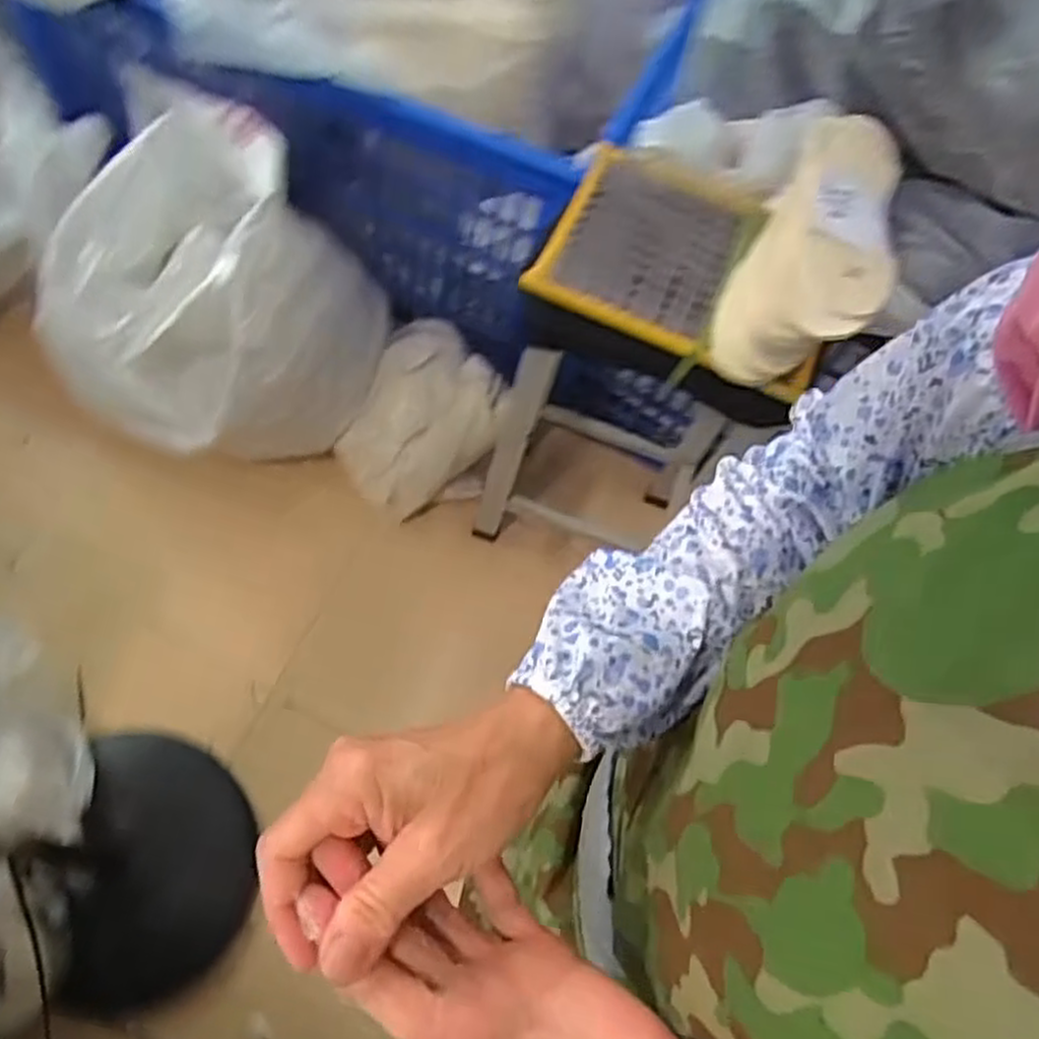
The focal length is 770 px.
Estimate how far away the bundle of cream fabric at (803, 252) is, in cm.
78.5
